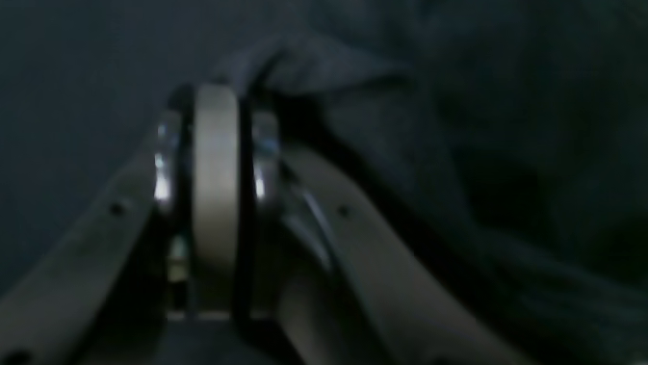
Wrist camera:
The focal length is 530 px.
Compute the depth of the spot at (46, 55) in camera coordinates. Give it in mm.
260

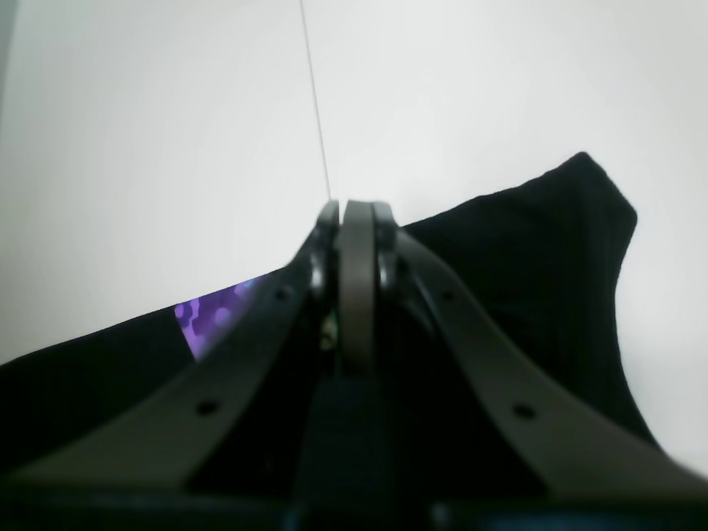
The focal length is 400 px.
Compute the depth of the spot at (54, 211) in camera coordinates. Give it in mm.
412

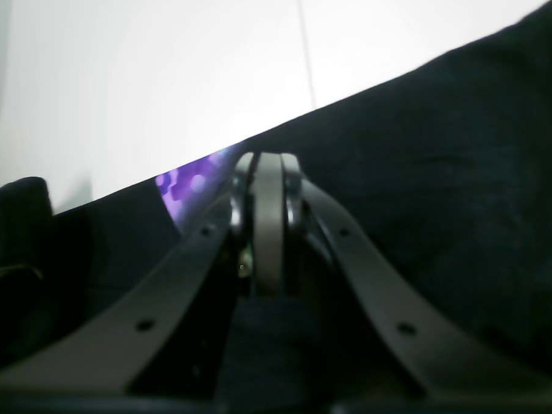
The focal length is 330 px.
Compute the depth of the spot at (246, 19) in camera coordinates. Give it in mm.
258

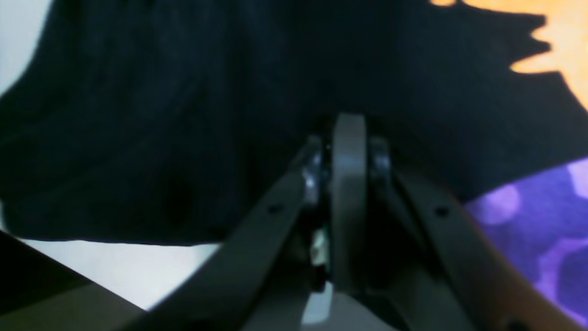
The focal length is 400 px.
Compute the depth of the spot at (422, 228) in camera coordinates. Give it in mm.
75

